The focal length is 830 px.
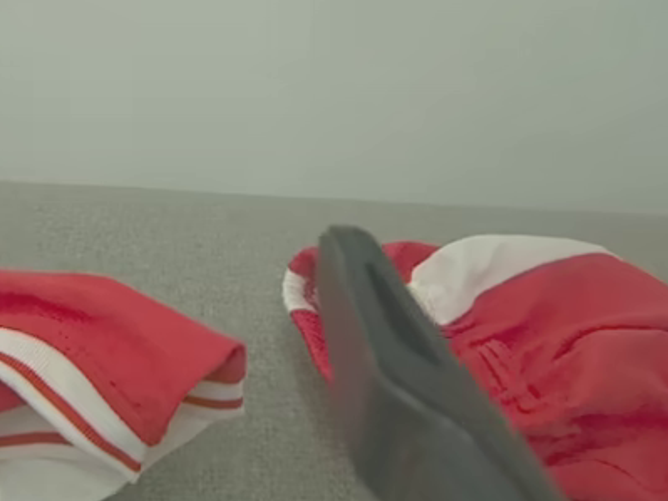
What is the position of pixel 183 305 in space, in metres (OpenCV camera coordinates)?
(-0.070, 0.026, 0.383)

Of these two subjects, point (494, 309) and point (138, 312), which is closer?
point (138, 312)

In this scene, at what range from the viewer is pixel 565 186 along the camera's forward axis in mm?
746

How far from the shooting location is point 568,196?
751mm

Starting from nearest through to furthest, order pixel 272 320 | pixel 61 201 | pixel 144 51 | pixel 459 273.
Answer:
1. pixel 459 273
2. pixel 272 320
3. pixel 61 201
4. pixel 144 51

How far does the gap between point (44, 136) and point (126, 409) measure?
0.521 m

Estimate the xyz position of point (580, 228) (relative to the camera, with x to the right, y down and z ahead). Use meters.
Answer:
(0.143, -0.015, 0.546)

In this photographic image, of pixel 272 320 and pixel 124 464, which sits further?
pixel 272 320

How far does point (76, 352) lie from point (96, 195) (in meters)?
0.286

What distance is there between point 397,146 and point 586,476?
1.544 ft

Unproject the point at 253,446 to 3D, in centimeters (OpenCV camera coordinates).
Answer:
(-3.0, 7.1, 30.9)

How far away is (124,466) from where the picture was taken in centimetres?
23.0

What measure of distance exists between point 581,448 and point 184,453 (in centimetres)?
12.8

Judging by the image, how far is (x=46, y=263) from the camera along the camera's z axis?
1.322 ft

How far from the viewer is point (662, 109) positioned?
2.376 ft

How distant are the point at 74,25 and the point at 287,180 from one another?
8.79 inches

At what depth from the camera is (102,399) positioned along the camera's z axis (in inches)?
8.80

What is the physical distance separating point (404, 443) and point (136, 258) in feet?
1.150

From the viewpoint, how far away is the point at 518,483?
0.255 ft

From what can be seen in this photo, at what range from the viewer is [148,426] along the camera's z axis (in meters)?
0.221

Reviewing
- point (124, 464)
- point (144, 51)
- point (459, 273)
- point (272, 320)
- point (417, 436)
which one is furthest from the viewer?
point (144, 51)

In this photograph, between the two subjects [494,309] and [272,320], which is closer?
[494,309]

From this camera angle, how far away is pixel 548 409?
10.45 inches
